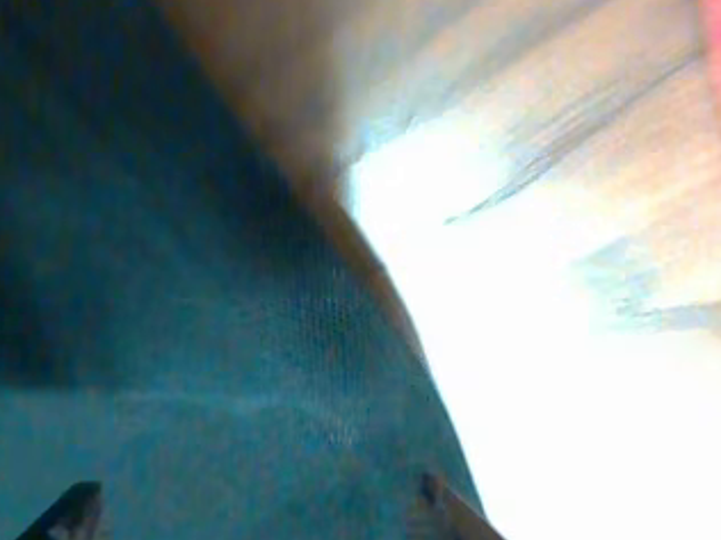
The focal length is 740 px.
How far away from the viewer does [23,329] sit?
0.11 m

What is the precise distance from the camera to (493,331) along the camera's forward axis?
12.5 centimetres

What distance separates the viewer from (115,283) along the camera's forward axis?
109 millimetres

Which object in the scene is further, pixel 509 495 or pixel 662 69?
pixel 509 495

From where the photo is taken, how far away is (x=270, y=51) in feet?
0.31

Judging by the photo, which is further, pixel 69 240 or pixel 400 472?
pixel 400 472

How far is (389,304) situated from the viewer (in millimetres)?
119

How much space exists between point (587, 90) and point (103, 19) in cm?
6.6

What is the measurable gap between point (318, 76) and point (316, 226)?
0.074 feet

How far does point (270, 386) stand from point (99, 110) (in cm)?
5.3

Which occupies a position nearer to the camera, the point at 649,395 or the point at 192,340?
the point at 192,340

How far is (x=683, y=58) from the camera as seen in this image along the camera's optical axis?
10.7 cm

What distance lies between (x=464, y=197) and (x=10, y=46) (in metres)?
0.07

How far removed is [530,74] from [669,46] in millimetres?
19

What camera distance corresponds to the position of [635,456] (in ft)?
0.48

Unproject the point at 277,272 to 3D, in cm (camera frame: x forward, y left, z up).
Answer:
(11.3, 1.3, 0.0)

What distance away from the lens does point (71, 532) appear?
0.08m

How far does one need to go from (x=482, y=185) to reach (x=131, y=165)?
51 millimetres

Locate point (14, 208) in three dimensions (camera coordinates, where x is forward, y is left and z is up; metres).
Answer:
(0.100, 0.050, 0.009)

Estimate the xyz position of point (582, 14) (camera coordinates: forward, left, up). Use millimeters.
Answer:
(101, -28, 33)

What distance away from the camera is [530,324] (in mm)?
126
